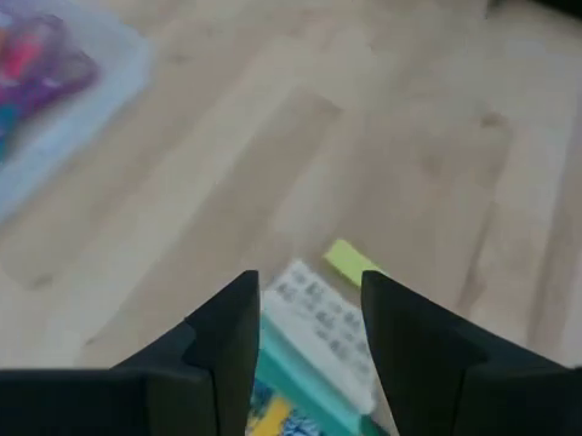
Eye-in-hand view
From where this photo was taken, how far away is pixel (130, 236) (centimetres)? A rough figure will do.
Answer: 26 cm.
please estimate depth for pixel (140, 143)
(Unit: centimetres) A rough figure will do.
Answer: 29 cm.
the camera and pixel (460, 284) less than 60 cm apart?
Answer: Yes.
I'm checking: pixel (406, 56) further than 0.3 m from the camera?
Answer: Yes.
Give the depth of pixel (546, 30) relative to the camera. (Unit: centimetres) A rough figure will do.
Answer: 43 cm.
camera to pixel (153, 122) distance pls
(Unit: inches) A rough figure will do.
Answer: 12 in.
